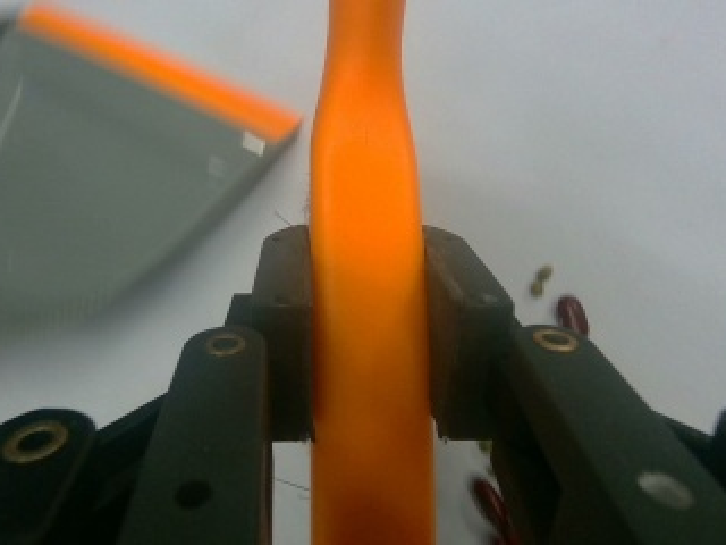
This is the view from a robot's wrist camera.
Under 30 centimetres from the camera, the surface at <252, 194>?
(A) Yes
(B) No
(A)
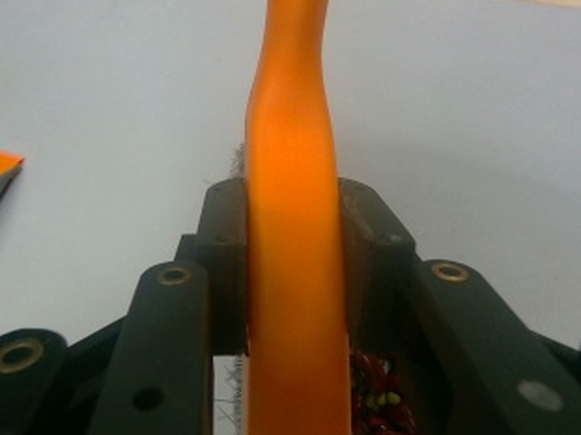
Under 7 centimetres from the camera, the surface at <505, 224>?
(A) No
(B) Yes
(A)
